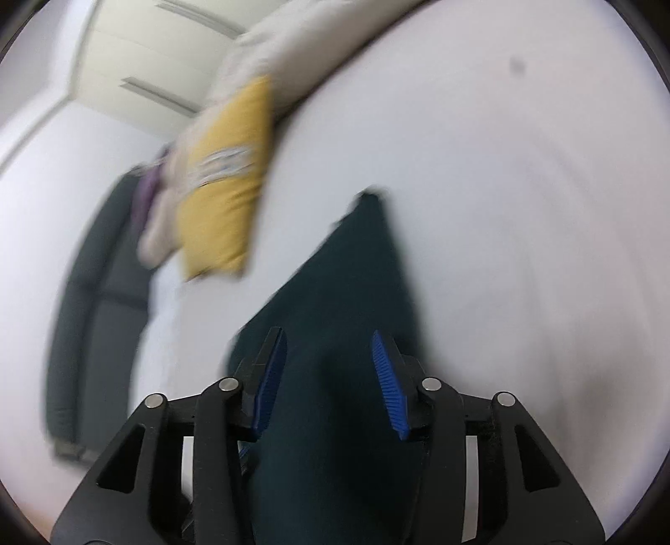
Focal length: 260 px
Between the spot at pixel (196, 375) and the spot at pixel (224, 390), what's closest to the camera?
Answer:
Closer: the spot at pixel (224, 390)
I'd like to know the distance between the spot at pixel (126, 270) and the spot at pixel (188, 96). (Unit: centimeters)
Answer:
They're about 138.9 cm apart.
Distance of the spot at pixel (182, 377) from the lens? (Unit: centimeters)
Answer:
55.8 cm or so.
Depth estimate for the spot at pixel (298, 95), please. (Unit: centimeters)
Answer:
40.9 cm from the camera.
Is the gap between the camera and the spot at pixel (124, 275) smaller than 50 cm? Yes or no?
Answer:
no
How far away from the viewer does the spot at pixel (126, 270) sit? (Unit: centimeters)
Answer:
I'd say 112.8 cm.
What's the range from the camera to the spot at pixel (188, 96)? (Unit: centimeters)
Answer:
I'd say 143.0 cm.
